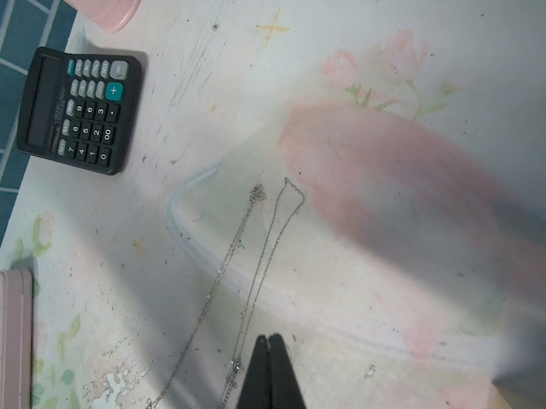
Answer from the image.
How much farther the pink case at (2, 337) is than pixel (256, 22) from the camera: 7.0 cm.
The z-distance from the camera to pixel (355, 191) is 15.3 cm.
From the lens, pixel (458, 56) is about 13.9 cm away.
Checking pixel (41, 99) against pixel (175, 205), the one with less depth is pixel (175, 205).
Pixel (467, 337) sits 12.3 cm from the camera.
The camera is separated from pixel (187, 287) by 19.8 cm.
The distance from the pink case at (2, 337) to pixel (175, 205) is 28.7 cm.
